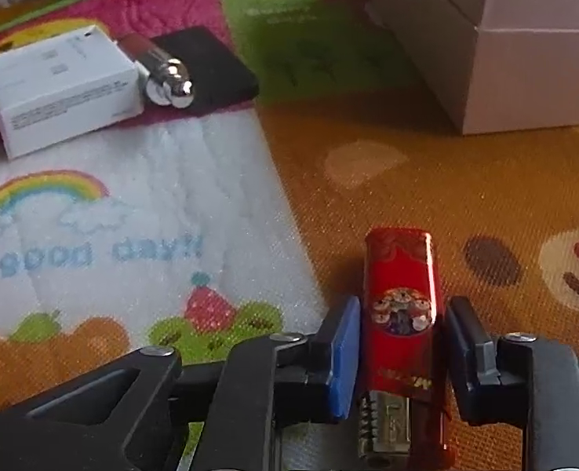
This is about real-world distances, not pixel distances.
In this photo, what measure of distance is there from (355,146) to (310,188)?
0.034 metres

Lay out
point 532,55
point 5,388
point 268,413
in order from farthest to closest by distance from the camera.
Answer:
point 532,55, point 5,388, point 268,413

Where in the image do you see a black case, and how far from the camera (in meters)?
[208, 66], 0.294 meters

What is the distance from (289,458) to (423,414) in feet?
0.126

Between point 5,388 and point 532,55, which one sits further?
point 532,55

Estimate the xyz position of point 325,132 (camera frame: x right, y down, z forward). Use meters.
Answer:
(0.015, -0.045, 0.251)

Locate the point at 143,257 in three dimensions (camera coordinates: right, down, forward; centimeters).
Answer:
(-5.0, 0.8, 19.7)

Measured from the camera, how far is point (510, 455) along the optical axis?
134 millimetres

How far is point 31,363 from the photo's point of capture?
162mm

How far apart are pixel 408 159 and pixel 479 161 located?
0.030 m

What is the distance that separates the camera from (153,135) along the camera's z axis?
0.254 m

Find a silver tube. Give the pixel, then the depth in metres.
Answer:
[165,78], 0.252 metres

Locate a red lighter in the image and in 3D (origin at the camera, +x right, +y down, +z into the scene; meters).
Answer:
(400, 321), at (0.025, 0.020, 0.134)

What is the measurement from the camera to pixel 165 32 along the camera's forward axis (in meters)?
0.339

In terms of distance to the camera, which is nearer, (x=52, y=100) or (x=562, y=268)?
(x=562, y=268)

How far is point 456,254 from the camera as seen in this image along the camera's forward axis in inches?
7.64

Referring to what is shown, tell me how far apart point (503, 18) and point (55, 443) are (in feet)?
0.698

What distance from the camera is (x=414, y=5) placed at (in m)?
0.281

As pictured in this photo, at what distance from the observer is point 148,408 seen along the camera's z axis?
82 millimetres

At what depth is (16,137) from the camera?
0.233m

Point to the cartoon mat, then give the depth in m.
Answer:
(98, 203), 0.218 m

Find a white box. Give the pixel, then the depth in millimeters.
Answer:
(63, 89), 236 millimeters
